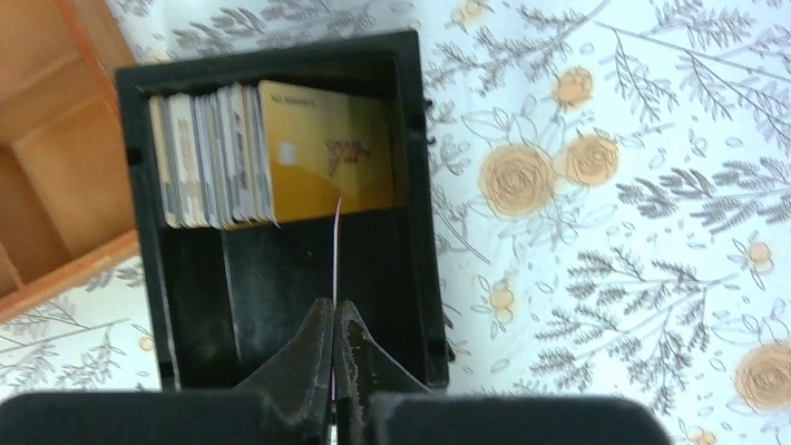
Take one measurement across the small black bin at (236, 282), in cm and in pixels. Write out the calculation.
Physical size ~ 11.6 cm
Opposite edges: (141, 245), (430, 208)
Apparent size = sqrt((430 - 141)**2 + (245 - 208)**2) = 291 px
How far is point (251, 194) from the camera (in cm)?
19.2
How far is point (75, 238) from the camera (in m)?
0.27
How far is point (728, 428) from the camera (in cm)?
27.1
